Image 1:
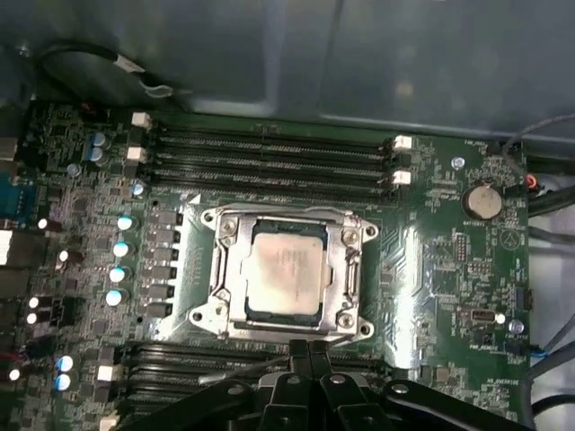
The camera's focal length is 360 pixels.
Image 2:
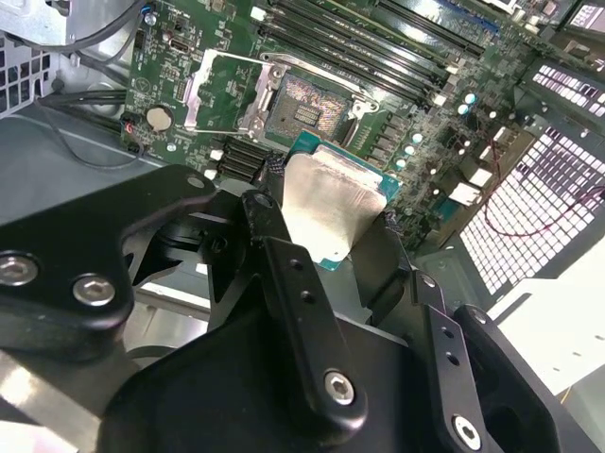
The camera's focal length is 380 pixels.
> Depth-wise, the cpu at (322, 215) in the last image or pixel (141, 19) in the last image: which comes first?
the cpu at (322, 215) in the last image
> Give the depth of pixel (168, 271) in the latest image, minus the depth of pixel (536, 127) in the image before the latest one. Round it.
-8 centimeters
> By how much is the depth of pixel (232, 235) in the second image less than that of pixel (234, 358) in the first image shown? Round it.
8 centimeters
